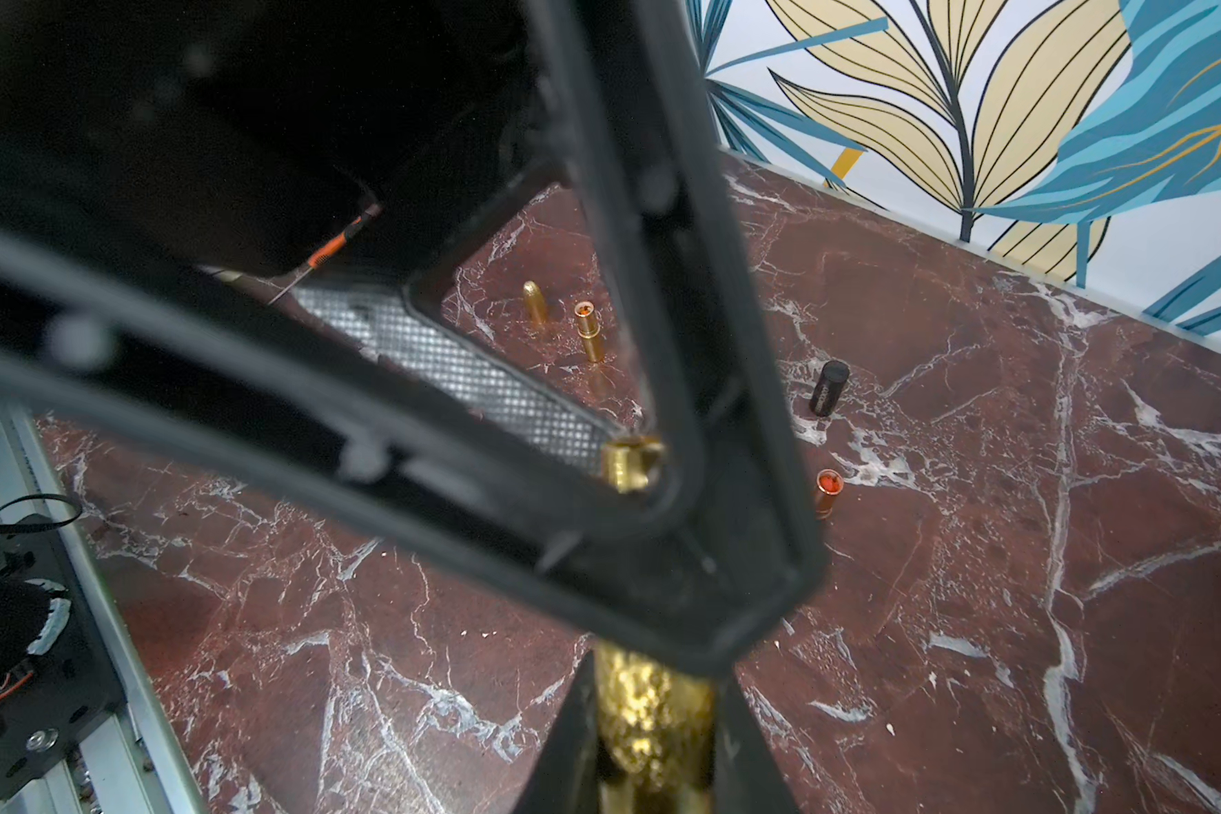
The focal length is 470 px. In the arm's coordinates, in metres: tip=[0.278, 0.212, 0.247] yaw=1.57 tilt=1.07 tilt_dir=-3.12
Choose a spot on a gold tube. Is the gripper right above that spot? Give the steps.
Gold tube: pixel (586, 314)
Where the gripper would land: (652, 673)
Gap right in the image ≈ -0.065 m
Gap up in the image ≈ 0.273 m
Image right, in the arm's axes = (cos(yaw), sin(yaw)) = (cos(1.57), sin(1.57)) = (0.001, 1.000)
Image up, in the arm's axes = (-sin(yaw), cos(yaw)) = (-1.000, 0.001)
Move = gap right × image right + gap up × image up = -0.065 × (0.001, 1.000) + 0.273 × (-1.000, 0.001) = (-0.273, -0.065) m
Target = tip + move = (0.278, 0.212) + (-0.273, -0.065) = (0.005, 0.147) m
Length of the move = √((-0.273)² + (-0.065)²) = 0.281 m
Lined up (within 0.02 m)? 0.281 ≥ 0.02, so no
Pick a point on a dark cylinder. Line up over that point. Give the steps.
Dark cylinder: pixel (834, 374)
Where the gripper would land: (652, 673)
Gap right in the image ≈ 0.131 m
Gap up in the image ≈ 0.212 m
Image right, in the arm's axes = (cos(yaw), sin(yaw)) = (cos(1.57), sin(1.57)) = (0.001, 1.000)
Image up, in the arm's axes = (-sin(yaw), cos(yaw)) = (-1.000, 0.001)
Move = gap right × image right + gap up × image up = 0.131 × (0.001, 1.000) + 0.212 × (-1.000, 0.001) = (-0.212, 0.131) m
Target = tip + move = (0.278, 0.212) + (-0.212, 0.131) = (0.066, 0.343) m
Length of the move = √((-0.212)² + 0.131²) = 0.249 m
Already lined up (within 0.02 m)? 0.249 ≥ 0.02, so no
